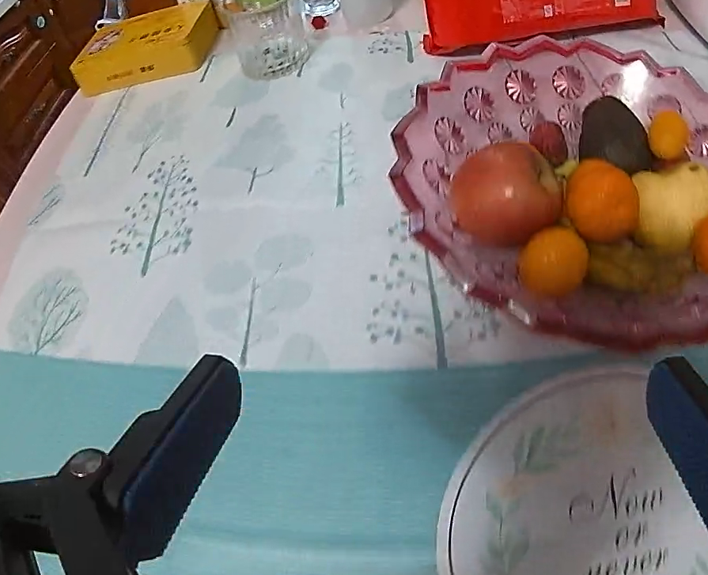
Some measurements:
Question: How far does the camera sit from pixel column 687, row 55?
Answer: 16.0 inches.

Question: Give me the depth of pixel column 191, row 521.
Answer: 10.4 inches.

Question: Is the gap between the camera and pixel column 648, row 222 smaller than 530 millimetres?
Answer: Yes.

